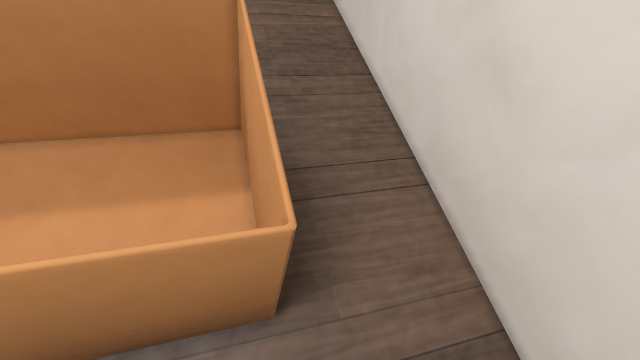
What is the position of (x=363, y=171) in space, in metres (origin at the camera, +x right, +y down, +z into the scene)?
(0.162, -0.032, 1.189)

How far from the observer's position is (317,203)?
1.073 metres

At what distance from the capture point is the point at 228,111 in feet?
3.590

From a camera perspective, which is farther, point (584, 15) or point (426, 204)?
point (426, 204)

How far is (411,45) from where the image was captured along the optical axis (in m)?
1.224

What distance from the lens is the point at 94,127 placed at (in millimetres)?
1013

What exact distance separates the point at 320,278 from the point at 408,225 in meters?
0.363

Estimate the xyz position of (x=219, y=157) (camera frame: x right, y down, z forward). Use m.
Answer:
(-0.344, -0.077, 1.094)

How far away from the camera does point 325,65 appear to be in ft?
5.028

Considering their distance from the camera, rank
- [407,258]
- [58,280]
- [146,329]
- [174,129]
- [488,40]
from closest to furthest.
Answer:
[58,280] → [146,329] → [488,40] → [407,258] → [174,129]

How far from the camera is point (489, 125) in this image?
0.909 m

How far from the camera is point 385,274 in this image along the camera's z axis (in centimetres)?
96.8

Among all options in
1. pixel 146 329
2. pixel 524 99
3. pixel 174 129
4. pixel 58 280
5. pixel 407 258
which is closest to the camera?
pixel 58 280

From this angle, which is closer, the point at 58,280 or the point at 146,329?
the point at 58,280

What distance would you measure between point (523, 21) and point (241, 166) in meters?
0.890

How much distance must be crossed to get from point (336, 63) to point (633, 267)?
1.305 metres

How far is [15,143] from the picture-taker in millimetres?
988

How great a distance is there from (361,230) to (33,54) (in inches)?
39.45

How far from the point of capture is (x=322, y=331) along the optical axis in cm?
84.4

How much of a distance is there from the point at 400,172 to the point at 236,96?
2.141ft

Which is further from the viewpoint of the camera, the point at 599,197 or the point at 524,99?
the point at 524,99

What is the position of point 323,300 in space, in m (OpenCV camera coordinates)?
(0.010, 0.336, 0.891)

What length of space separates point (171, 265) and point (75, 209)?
27.23 inches
